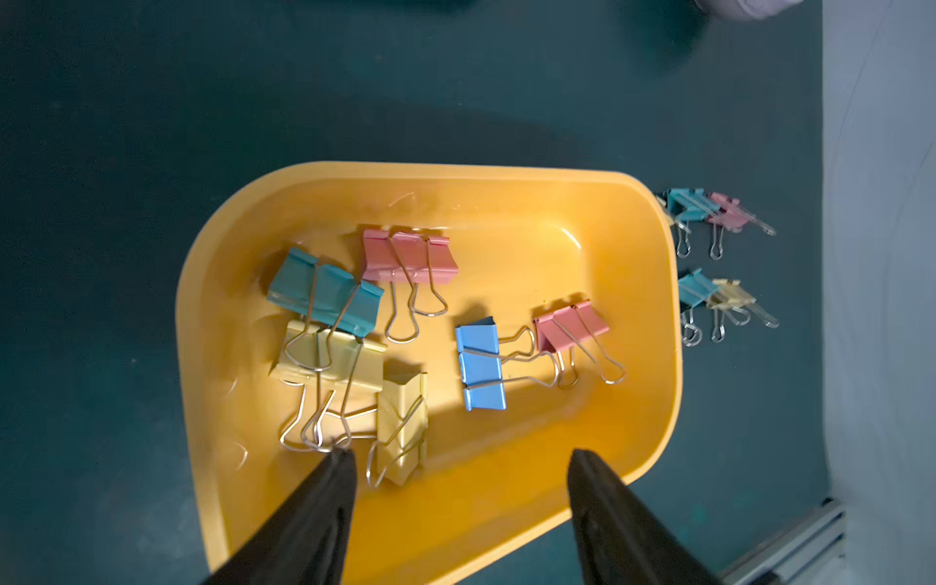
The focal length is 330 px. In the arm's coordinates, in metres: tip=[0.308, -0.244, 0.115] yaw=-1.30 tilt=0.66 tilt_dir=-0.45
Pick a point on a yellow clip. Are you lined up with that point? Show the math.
Yellow clip: pixel (401, 425)
Going straight down, the gripper lands at: (389, 387)
Offset right in the picture ≈ 0.005 m
Offset up in the picture ≈ -0.018 m
Picture right, in the arm's axes = (cos(yaw), sin(yaw)) = (cos(-1.30), sin(-1.30)) = (0.267, -0.964)
Picture up, in the arm's axes = (-sin(yaw), cos(yaw)) = (0.964, 0.267)
Move = offset right × picture right + offset up × picture up = 0.005 × (0.267, -0.964) + (-0.018) × (0.964, 0.267) = (-0.016, -0.010) m
New position = tip + move = (0.308, -0.244) + (-0.016, -0.010) = (0.292, -0.254) m
Distance to move = √((-0.016)² + (-0.010)²) = 0.019 m
Lined up (within 0.02 m)? 0.019 < 0.02, so yes
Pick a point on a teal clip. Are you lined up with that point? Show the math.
Teal clip: pixel (323, 297)
Going straight down, the gripper lands at: (389, 387)
Offset right in the picture ≈ -0.032 m
Offset up in the picture ≈ 0.045 m
Picture right, in the arm's axes = (cos(yaw), sin(yaw)) = (cos(-1.30), sin(-1.30)) = (0.267, -0.964)
Picture up, in the arm's axes = (-sin(yaw), cos(yaw)) = (0.964, 0.267)
Move = offset right × picture right + offset up × picture up = -0.032 × (0.267, -0.964) + 0.045 × (0.964, 0.267) = (0.035, 0.043) m
New position = tip + move = (0.308, -0.244) + (0.035, 0.043) = (0.343, -0.201) m
Distance to move = √(0.035² + 0.043²) = 0.055 m
Lined up (within 0.02 m)? 0.055 ≥ 0.02, so no
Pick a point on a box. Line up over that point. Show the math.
Box: pixel (507, 485)
Going straight down, the gripper lands at: (389, 387)
Offset right in the picture ≈ 0.057 m
Offset up in the picture ≈ -0.050 m
Picture right, in the arm's axes = (cos(yaw), sin(yaw)) = (cos(-1.30), sin(-1.30)) = (0.267, -0.964)
Picture up, in the arm's axes = (-sin(yaw), cos(yaw)) = (0.964, 0.267)
Move = offset right × picture right + offset up × picture up = 0.057 × (0.267, -0.964) + (-0.050) × (0.964, 0.267) = (-0.033, -0.068) m
New position = tip + move = (0.308, -0.244) + (-0.033, -0.068) = (0.275, -0.312) m
Distance to move = √((-0.033)² + (-0.068)²) = 0.076 m
Already lined up (within 0.02 m)? 0.076 ≥ 0.02, so no
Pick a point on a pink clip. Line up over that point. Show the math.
Pink clip: pixel (410, 256)
Going straight down, the gripper lands at: (389, 387)
Offset right in the picture ≈ 0.011 m
Offset up in the picture ≈ 0.065 m
Picture right, in the arm's axes = (cos(yaw), sin(yaw)) = (cos(-1.30), sin(-1.30)) = (0.267, -0.964)
Picture up, in the arm's axes = (-sin(yaw), cos(yaw)) = (0.964, 0.267)
Move = offset right × picture right + offset up × picture up = 0.011 × (0.267, -0.964) + 0.065 × (0.964, 0.267) = (0.066, 0.007) m
New position = tip + move = (0.308, -0.244) + (0.066, 0.007) = (0.374, -0.237) m
Distance to move = √(0.066² + 0.007²) = 0.066 m
Already lined up (within 0.02 m)? 0.066 ≥ 0.02, so no
